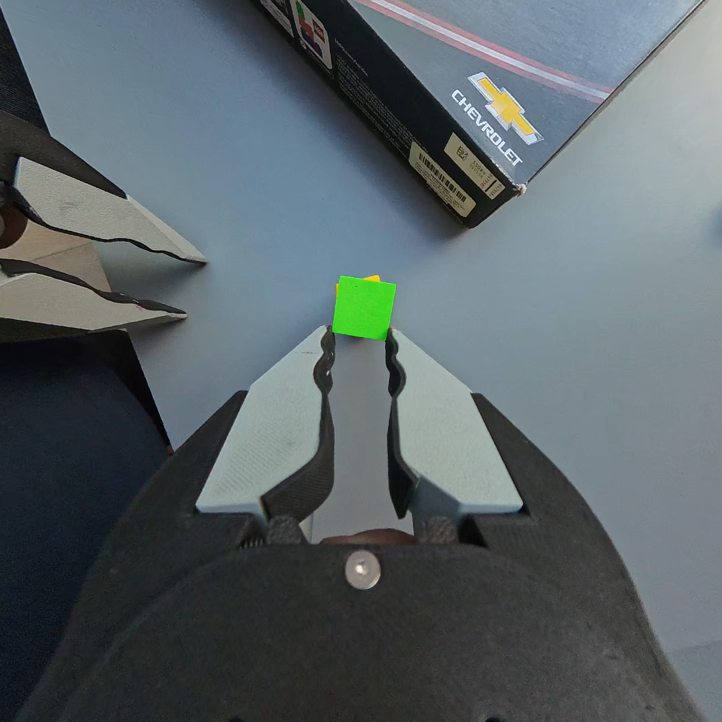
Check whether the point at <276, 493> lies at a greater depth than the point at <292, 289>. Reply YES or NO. NO
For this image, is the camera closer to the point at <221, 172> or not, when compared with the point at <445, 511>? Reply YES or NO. NO
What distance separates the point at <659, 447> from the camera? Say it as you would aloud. two hundred forty-eight millimetres
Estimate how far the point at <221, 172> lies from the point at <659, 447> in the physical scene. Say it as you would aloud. four hundred two millimetres
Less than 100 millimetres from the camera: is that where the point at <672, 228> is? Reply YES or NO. NO
